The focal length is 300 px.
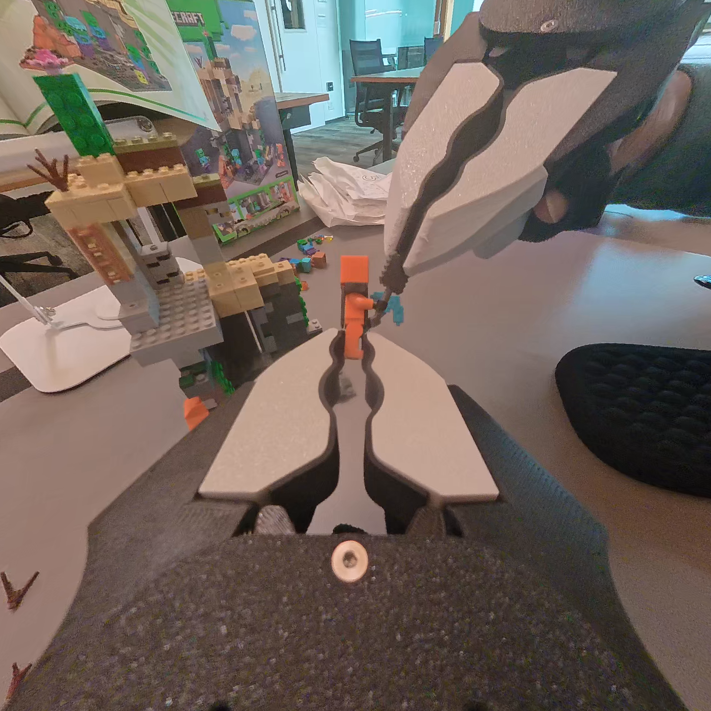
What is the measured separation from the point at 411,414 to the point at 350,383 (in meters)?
0.183

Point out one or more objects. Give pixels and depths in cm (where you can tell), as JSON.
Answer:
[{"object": "dark-handled pickaxe", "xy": [386, 304]}, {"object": "counter", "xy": [500, 346], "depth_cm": 29.4}, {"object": "orange minifigure", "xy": [354, 307], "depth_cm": 12.4}, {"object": "tan-and-grey tower build", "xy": [161, 246], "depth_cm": 20.5}]

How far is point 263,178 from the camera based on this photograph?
50.2cm

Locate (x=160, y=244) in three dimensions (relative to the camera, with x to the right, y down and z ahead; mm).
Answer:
(-135, -77, 207)

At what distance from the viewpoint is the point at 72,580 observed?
175mm

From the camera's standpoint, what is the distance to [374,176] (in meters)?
0.586

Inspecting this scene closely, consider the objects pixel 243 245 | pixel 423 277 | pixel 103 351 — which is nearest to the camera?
pixel 103 351

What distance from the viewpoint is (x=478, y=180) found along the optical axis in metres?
0.107

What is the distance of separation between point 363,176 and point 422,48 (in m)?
5.775

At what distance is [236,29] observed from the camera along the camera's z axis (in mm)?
401

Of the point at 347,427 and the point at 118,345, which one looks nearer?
the point at 347,427

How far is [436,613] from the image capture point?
0.044m

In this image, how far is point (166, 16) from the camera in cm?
29.9

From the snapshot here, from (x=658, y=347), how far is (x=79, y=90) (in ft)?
1.391

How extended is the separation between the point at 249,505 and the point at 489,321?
12.41 inches

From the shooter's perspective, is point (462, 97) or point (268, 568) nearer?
point (268, 568)

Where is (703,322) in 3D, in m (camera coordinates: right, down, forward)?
(0.352, -0.033, 0.302)

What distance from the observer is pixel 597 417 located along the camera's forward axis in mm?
215
